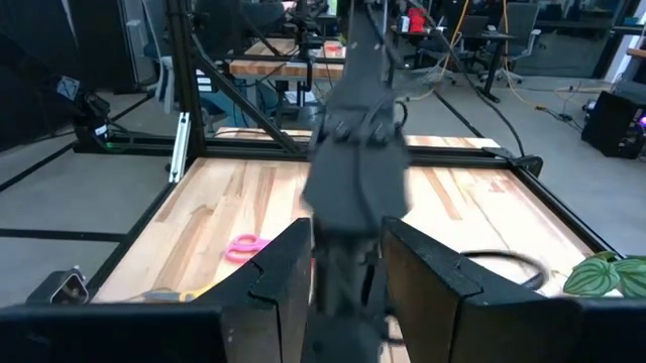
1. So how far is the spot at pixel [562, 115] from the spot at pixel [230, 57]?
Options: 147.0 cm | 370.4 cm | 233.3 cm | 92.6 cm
370.4 cm
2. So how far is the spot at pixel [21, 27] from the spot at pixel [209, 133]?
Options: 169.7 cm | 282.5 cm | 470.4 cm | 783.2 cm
282.5 cm
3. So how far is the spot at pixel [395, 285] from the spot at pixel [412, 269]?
1.9 cm
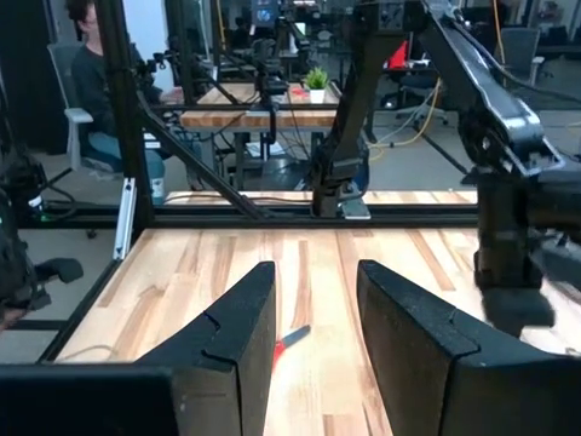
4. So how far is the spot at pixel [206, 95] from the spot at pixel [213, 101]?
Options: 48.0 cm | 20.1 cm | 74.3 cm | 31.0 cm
20.1 cm
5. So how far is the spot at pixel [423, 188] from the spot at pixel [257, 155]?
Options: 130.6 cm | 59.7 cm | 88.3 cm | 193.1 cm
130.6 cm
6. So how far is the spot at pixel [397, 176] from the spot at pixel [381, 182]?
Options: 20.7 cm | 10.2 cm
20.7 cm
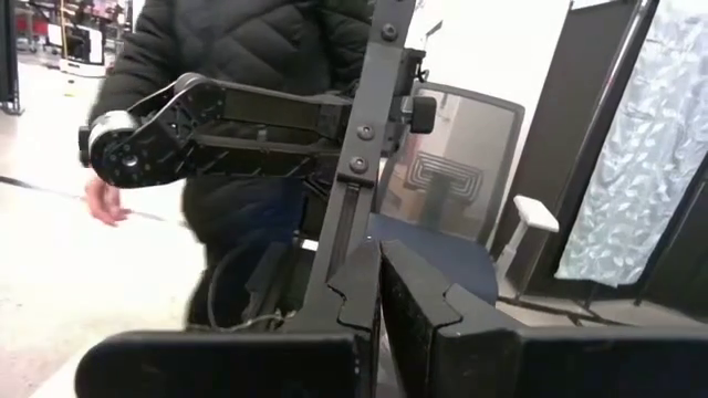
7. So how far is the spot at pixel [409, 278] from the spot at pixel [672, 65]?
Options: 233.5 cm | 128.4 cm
233.5 cm
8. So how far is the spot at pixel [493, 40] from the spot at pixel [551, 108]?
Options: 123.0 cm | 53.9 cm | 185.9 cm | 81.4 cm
53.9 cm
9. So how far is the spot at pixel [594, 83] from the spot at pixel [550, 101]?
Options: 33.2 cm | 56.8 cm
33.2 cm
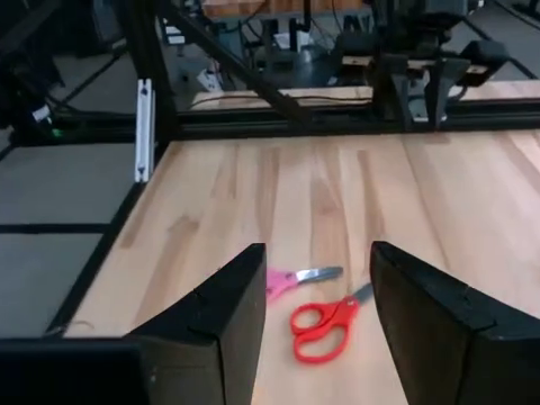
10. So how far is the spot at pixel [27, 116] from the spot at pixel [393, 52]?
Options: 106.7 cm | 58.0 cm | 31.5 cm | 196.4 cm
58.0 cm
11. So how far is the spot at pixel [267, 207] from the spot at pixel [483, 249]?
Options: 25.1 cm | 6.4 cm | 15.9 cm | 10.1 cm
25.1 cm
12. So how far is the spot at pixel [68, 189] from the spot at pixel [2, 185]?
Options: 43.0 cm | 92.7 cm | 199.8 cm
43.0 cm
